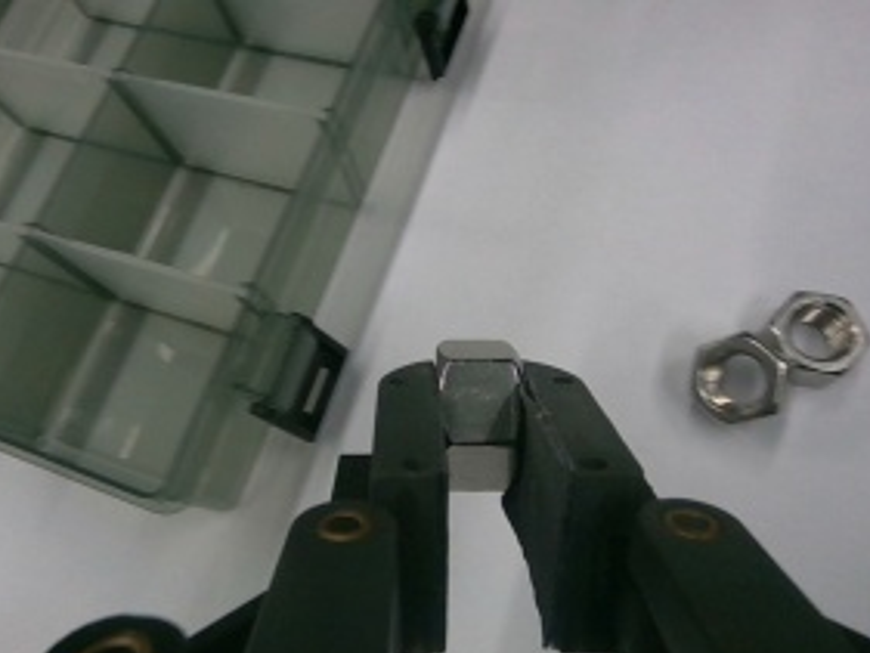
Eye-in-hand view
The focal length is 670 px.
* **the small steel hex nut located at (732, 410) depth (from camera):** 0.162 meters.
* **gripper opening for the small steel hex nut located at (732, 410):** 0.020 meters.
